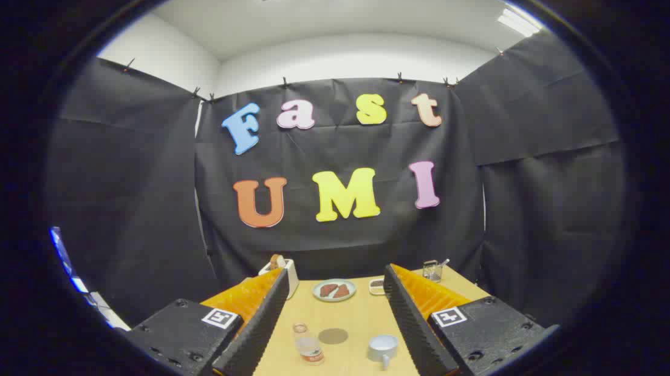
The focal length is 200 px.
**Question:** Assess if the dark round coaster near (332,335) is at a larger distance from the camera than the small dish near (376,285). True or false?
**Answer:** false

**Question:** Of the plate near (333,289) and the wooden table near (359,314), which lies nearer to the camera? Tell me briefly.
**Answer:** It's the wooden table.

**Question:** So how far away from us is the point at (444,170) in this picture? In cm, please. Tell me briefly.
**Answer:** Around 108.0 cm.

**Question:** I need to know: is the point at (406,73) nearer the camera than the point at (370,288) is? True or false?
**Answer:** false

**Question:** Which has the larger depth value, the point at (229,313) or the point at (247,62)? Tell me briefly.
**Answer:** That would be the point at (247,62).

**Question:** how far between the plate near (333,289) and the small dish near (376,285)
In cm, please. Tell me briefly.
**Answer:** Around 20.0 cm.

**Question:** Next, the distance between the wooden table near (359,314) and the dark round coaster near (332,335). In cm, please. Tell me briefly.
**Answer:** approx 15.6 cm

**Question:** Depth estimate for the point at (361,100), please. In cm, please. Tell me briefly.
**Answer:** 114.4 cm or so.

